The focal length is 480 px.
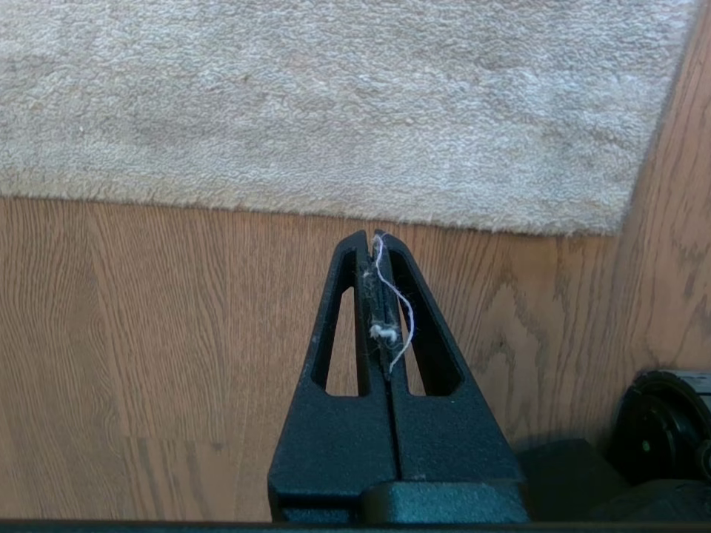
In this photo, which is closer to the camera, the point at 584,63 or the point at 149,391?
the point at 584,63

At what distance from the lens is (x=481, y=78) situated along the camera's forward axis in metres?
0.387

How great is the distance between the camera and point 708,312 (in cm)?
48.7

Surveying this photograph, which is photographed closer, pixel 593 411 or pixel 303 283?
pixel 303 283

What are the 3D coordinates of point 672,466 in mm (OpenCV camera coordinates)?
(292, 184, 452)

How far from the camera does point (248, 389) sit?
512 mm

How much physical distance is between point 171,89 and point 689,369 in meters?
0.570

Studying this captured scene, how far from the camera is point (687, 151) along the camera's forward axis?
425 mm

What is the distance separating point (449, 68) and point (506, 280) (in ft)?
0.666

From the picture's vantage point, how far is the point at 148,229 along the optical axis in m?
0.436

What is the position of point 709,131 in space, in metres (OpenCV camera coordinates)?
(0.297, -0.114, 0.418)

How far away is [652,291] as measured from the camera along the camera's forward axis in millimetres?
478

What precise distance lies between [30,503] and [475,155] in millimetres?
693

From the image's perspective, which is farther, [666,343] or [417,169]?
[666,343]

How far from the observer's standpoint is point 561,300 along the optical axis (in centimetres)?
48.0

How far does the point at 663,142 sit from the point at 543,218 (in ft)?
0.394

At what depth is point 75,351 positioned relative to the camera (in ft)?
1.620
